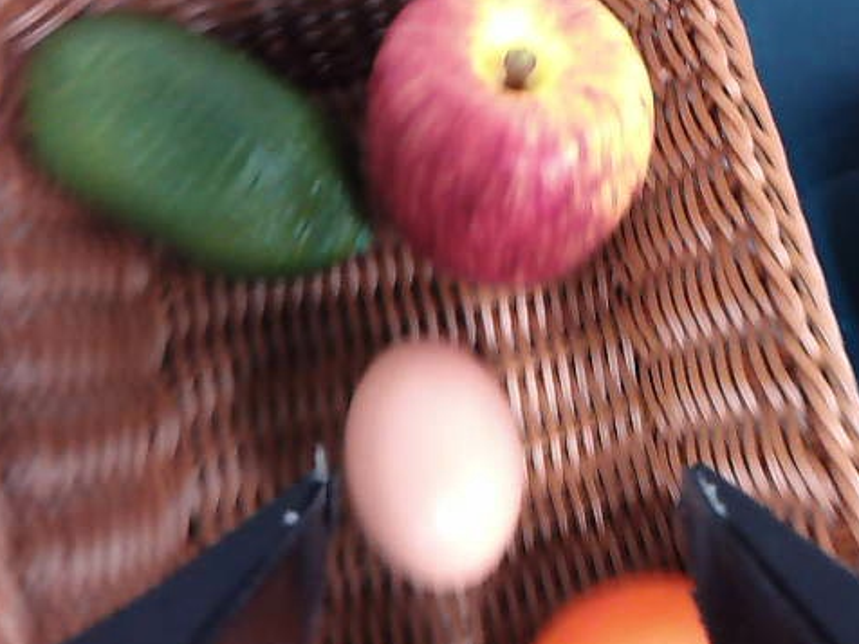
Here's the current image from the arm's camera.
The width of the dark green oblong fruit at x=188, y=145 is 4.8 centimeters.
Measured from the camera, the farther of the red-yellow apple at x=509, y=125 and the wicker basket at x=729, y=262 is the wicker basket.
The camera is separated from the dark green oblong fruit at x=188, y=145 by 18.3 centimeters.
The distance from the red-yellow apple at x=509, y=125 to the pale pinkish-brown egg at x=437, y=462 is 8.0 centimeters.
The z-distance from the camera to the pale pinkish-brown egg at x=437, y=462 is 19.4 centimeters.
